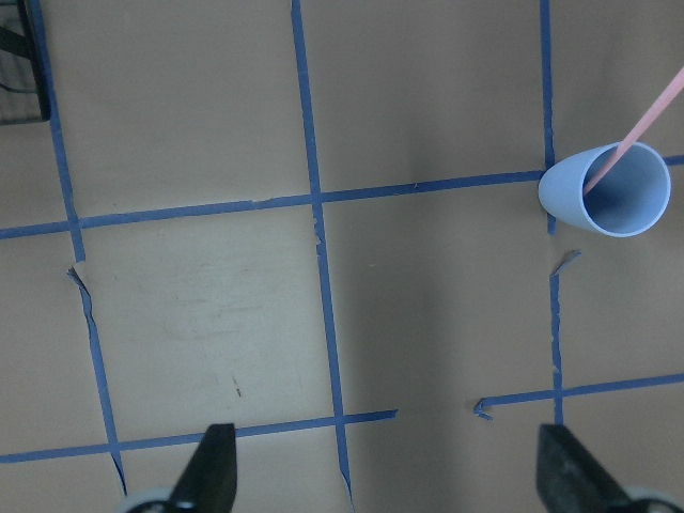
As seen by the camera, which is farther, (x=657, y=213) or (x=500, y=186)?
(x=500, y=186)

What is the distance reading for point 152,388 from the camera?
51.6 centimetres

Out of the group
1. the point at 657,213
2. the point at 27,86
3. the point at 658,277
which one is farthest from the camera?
the point at 658,277

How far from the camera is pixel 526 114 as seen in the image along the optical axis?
0.49 metres

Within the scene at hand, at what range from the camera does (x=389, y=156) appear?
0.49 m

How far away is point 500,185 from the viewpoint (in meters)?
0.50

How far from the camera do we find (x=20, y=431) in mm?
515

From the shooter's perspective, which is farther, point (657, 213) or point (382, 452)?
point (382, 452)

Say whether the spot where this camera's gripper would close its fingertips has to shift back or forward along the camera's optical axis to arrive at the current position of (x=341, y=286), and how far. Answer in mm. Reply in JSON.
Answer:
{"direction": "forward", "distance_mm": 350}

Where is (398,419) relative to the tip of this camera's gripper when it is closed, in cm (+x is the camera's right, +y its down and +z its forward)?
(4.5, 11.6, 37.5)

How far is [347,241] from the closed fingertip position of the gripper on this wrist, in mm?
352

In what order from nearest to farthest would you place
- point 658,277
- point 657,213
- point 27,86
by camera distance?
point 657,213
point 27,86
point 658,277

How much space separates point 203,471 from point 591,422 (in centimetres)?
54.4

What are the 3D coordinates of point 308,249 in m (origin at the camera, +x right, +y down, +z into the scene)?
(-0.037, -0.009, 0.503)

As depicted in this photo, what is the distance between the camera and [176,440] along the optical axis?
52.6cm

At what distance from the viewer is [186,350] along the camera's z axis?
20.16 inches

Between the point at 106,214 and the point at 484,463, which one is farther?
the point at 484,463

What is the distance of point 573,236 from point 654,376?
0.19 m

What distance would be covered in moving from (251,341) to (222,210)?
0.14m

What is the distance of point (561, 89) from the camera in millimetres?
492

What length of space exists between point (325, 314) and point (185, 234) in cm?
16.3

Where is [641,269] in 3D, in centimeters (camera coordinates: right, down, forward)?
(31.5, 1.2, 52.5)

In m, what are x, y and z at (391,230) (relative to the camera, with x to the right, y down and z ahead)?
(0.048, -0.029, 0.505)

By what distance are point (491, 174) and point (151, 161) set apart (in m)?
0.34

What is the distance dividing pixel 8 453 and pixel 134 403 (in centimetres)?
14.5

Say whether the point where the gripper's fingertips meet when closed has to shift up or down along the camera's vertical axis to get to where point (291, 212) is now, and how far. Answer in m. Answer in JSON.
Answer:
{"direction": "up", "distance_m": 0.104}

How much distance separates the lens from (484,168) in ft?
1.64
